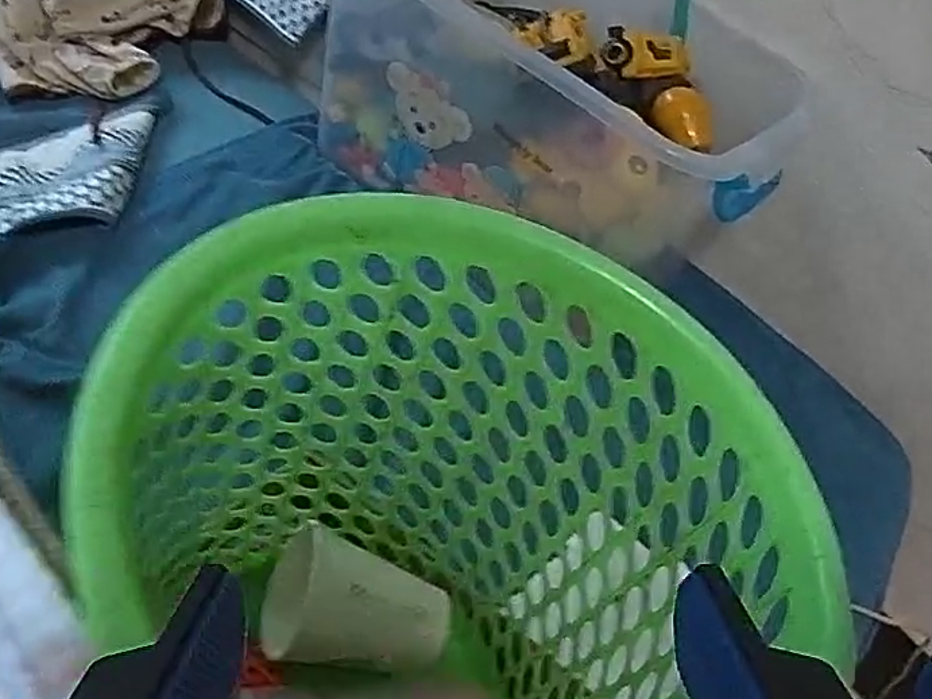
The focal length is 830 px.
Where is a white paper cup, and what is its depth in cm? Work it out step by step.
Pixel: (356, 606)
Edges: (265, 585), (452, 623)
Span in pixels = √((452 - 265)² + (623 - 585)²) = 191 px
Actual span ≈ 10.3 cm
Distance from the camera = focal length · actual span / span in pixels = 830 · 10.3 / 191 = 44.8 cm
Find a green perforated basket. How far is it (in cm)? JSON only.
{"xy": [781, 478], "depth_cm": 31.4}
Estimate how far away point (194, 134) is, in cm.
81.0
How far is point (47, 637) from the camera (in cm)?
18.6
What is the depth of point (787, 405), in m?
0.809
